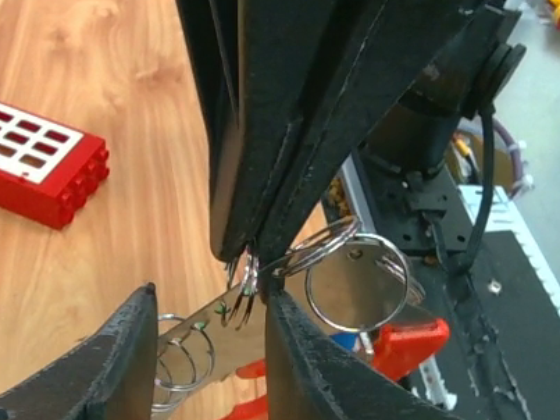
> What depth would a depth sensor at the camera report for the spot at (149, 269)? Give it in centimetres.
37.3 cm
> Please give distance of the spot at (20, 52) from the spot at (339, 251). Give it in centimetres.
46.1 cm
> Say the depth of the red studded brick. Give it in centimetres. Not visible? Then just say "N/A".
37.1 cm
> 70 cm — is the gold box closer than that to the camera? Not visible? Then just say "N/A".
N/A
